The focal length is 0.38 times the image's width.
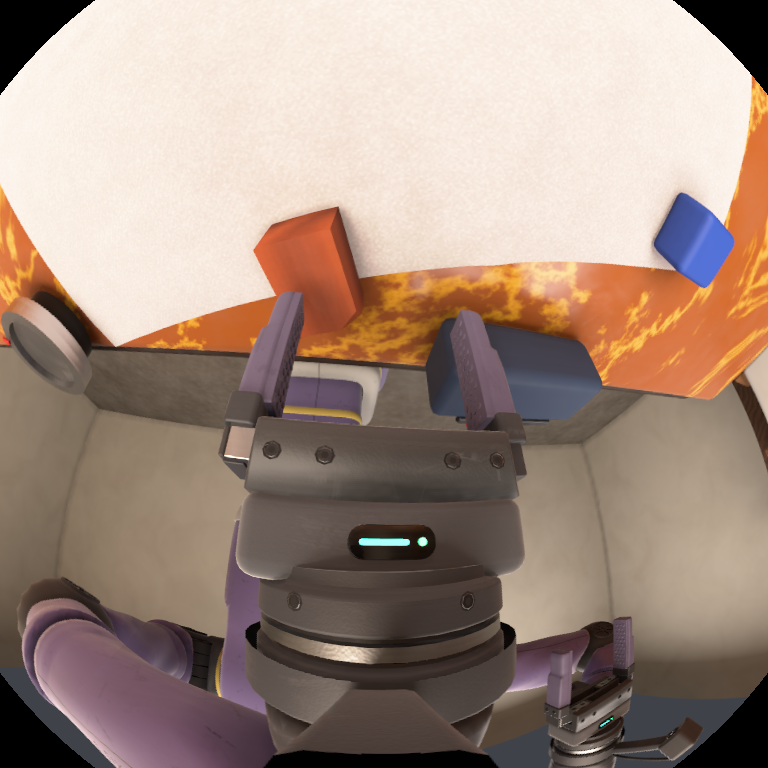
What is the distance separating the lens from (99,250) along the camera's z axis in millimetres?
117

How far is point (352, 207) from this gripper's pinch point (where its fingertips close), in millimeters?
59

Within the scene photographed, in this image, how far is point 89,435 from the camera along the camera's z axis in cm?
166.3

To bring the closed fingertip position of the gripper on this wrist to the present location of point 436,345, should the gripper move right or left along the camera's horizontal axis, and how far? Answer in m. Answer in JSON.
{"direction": "right", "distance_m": 0.036}

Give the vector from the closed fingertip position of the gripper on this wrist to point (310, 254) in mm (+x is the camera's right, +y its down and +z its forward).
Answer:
(-32, -27, -8)

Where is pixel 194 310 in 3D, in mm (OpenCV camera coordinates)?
(-138, -54, 175)

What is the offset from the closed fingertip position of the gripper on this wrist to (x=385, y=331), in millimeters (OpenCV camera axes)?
(2, -5, 75)

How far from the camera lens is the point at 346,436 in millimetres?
70

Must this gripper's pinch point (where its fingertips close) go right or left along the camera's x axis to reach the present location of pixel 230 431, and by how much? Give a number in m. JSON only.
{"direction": "left", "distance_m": 0.042}

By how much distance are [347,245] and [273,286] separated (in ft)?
0.14

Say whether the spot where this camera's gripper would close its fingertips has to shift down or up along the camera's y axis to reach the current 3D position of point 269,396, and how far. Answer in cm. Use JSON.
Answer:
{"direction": "down", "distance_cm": 3.6}

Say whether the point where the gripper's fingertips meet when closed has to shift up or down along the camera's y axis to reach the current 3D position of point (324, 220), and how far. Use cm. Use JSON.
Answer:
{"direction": "up", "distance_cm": 4.3}

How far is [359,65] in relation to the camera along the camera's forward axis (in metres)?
0.07

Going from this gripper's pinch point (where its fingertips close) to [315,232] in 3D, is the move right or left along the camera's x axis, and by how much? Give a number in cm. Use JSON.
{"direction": "left", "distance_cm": 2.8}

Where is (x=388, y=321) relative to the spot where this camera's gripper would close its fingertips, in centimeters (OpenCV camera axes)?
(0.4, -1.1, 6.8)

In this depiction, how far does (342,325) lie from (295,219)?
0.06m

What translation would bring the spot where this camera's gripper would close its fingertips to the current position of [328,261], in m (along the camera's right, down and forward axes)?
(-0.024, -0.024, -0.004)

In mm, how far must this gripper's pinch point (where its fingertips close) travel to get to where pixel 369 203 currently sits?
59

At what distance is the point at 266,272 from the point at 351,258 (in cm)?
4.7

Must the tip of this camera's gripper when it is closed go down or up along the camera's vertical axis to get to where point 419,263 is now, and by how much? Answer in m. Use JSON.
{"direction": "up", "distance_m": 0.037}
